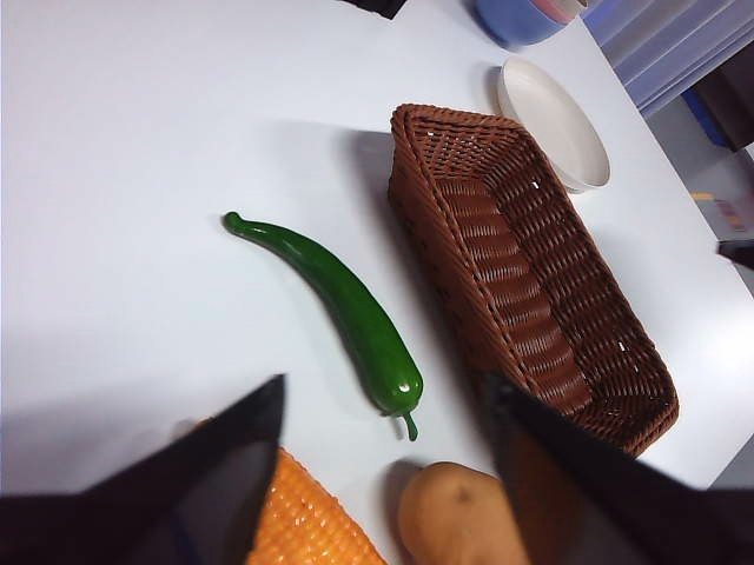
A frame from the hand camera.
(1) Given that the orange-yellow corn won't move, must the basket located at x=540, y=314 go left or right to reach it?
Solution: left
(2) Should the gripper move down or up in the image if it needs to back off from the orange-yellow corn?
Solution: up
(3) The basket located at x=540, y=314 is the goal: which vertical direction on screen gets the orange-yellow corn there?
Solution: up
